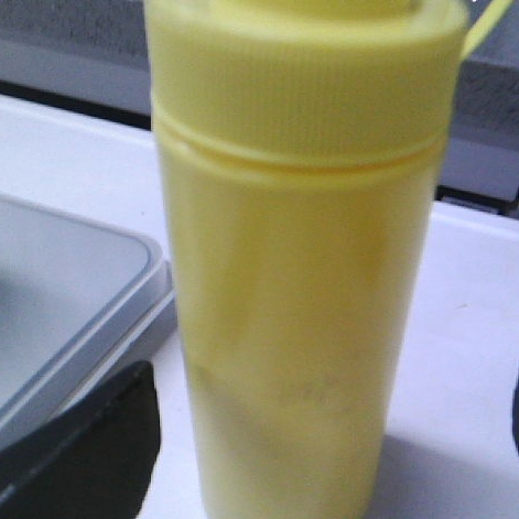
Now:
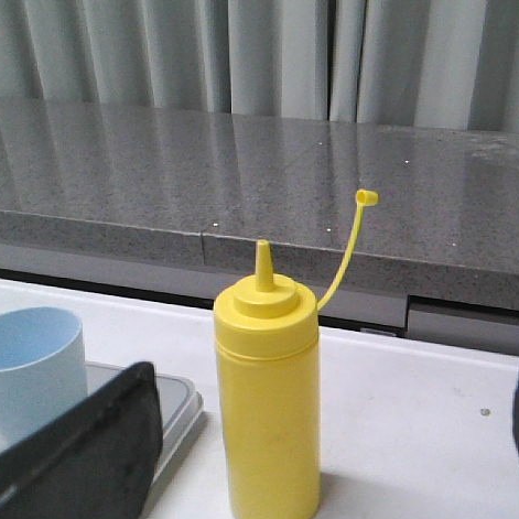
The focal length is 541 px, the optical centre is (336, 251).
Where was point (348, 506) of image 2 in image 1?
[428, 508]
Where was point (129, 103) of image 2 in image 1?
out of view
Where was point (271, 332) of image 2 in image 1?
[324, 61]
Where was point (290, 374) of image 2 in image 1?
[366, 223]
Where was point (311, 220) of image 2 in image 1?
hidden
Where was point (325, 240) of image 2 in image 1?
hidden
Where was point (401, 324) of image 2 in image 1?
[509, 195]
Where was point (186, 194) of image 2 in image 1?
out of view
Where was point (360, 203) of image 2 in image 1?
out of view
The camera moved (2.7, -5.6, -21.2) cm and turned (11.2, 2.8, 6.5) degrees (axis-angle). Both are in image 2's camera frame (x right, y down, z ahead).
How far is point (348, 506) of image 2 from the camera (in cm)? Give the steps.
Same point in image 1: (428, 508)
Lens distortion: small
With the camera's turn undone = (428, 508) rotated by (-11.2, -2.8, -6.5) degrees = (449, 637)
Disparity in y = 637 - 506 = 131 px
Pixels from centre = 637 - 251 = 386 px
Depth = (focal length · move down - pixels from centre · move ahead) / disparity = (541 · (-5.6) - 386 · (-21.2)) / 131 = (-3029.6 - (-8183.2)) / 131 = 5153.6 / 131 = 39.3 cm
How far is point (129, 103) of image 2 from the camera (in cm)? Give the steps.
Same point in image 1: out of view, so can't triangulate
Depth by eye ≈ 126.6 cm
